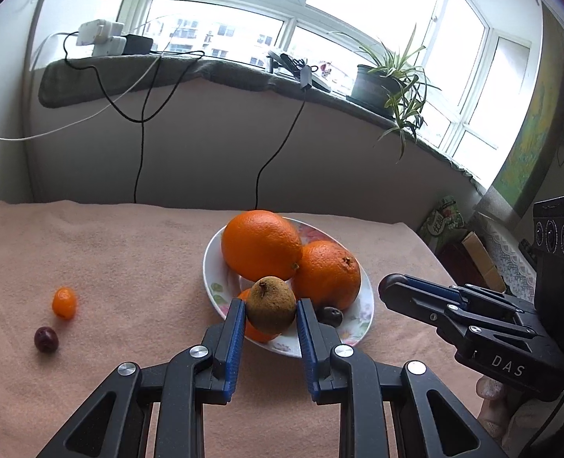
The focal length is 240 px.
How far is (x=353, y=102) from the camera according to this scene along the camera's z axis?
532mm

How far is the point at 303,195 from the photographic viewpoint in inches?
21.20

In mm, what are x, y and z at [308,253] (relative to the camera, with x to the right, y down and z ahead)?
(25, 23, 227)

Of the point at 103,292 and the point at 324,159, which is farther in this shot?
the point at 324,159

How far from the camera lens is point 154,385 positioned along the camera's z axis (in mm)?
59

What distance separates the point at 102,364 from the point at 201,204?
14.51 inches

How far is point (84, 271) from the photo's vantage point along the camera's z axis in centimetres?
17.6

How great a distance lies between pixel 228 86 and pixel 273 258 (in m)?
0.31

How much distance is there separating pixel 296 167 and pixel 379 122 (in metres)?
0.23

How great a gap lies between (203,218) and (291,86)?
281mm

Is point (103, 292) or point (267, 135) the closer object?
point (103, 292)

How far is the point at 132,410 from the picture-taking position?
1.76 inches

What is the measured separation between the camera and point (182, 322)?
0.601ft

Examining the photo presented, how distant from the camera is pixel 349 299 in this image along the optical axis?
21.7cm

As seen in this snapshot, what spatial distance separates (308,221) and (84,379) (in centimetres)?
35.0

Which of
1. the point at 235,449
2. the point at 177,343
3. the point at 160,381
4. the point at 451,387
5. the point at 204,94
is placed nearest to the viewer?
the point at 160,381

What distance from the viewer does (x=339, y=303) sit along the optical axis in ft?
0.70

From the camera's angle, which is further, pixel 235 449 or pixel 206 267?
pixel 206 267

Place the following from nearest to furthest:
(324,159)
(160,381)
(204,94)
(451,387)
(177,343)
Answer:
1. (160,381)
2. (177,343)
3. (451,387)
4. (204,94)
5. (324,159)

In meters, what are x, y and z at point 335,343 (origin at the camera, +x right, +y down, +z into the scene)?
(0.021, 0.044, 0.084)

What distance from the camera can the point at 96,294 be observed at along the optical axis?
0.17m

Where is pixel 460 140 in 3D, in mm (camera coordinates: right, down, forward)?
(1554, -794, 1565)

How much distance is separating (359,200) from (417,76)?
36.0 cm
